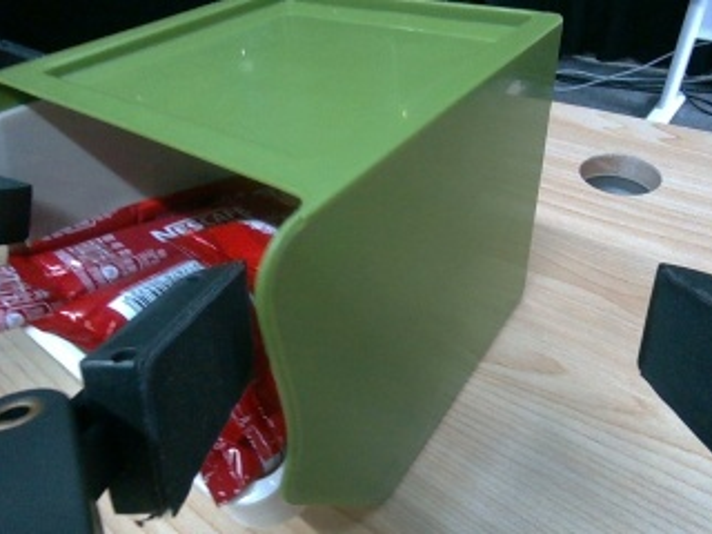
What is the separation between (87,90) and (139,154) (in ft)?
0.162

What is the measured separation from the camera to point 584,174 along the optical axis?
31.8 centimetres

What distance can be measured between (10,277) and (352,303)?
125 mm

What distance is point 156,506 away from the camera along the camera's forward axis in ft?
0.224

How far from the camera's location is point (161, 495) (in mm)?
68

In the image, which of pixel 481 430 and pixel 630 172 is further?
pixel 630 172

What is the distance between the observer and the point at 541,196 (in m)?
0.293

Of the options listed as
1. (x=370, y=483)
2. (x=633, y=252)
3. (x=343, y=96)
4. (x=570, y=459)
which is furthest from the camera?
(x=633, y=252)

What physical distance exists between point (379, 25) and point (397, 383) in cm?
12.4

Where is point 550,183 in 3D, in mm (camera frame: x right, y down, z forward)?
(126, -54, 301)

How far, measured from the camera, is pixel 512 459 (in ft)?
0.572

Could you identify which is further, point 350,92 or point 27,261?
point 27,261

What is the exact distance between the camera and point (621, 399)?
0.186 meters

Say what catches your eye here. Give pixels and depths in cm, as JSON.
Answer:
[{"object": "white tray", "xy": [256, 503], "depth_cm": 11.4}, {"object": "green wall", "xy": [406, 301], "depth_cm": 12.5}, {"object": "red packets", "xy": [114, 277], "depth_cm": 16.2}]

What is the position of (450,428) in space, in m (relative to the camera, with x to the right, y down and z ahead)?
(0.037, 0.063, 0.188)

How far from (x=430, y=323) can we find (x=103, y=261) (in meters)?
0.109

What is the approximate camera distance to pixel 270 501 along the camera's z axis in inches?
4.85

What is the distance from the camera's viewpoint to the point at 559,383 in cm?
19.5
